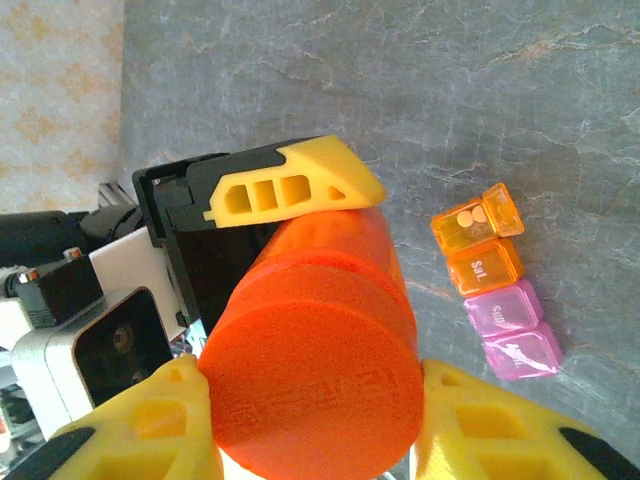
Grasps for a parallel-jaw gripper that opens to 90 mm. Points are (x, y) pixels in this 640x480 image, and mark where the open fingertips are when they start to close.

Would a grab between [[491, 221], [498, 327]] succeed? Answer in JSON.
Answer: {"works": false, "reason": "too_narrow"}

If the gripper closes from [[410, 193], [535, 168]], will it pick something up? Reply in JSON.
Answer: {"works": false, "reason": "slips"}

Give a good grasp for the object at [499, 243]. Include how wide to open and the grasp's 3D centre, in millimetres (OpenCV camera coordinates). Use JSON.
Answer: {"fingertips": [[456, 295], [547, 270]], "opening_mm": 64, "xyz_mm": [115, 31, 257]}

